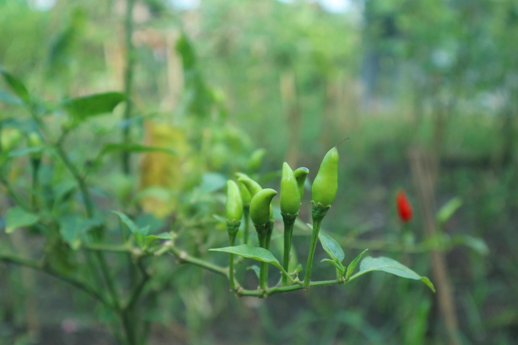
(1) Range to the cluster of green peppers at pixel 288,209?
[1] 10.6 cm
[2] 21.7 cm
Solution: 2
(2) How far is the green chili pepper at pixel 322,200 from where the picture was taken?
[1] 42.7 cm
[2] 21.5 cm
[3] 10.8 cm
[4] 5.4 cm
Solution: 2
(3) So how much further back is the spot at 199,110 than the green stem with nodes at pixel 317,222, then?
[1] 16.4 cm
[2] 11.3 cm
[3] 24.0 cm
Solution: 3
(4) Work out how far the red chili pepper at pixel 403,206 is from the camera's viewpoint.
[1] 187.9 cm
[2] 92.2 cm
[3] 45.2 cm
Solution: 3
